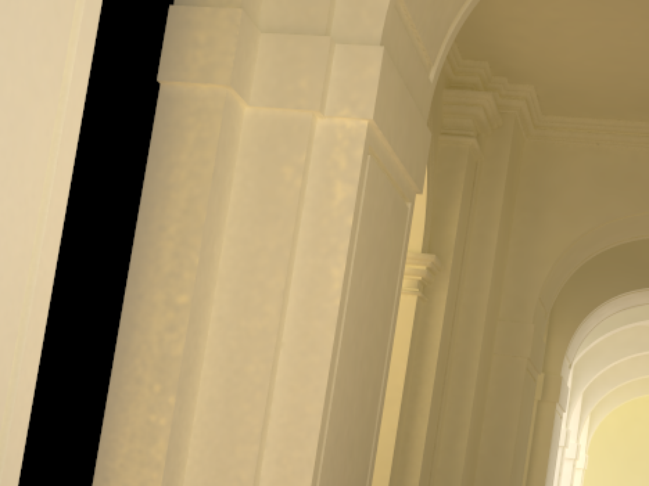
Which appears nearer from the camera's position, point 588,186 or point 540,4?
point 540,4

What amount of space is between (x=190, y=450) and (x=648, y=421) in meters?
35.5

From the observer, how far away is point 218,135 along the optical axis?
267 inches

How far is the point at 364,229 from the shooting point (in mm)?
7117

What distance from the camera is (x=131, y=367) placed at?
657 centimetres

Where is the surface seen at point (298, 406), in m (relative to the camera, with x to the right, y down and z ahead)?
(-0.14, 0.91, 6.69)

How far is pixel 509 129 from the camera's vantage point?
48.1 ft

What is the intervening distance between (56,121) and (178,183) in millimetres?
2991

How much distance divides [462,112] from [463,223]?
1235 millimetres

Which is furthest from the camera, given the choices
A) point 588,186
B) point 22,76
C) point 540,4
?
point 588,186

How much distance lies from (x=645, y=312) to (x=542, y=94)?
10708 millimetres

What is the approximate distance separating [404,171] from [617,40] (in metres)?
5.88

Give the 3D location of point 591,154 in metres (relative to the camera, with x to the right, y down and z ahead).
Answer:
(3.33, -1.08, 15.34)

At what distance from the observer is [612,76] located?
45.5ft

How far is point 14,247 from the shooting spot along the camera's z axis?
354cm

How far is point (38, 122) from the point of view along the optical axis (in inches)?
143

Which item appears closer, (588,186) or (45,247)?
(45,247)

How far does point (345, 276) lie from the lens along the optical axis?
6844mm

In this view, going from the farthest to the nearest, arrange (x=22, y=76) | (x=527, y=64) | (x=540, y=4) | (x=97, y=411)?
(x=527, y=64) > (x=540, y=4) > (x=97, y=411) > (x=22, y=76)

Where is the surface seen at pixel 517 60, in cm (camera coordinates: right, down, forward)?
(215, -200, 1386)

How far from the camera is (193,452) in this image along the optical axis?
668 centimetres

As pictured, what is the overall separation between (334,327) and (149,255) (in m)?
1.09

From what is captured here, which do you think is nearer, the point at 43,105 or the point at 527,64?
the point at 43,105
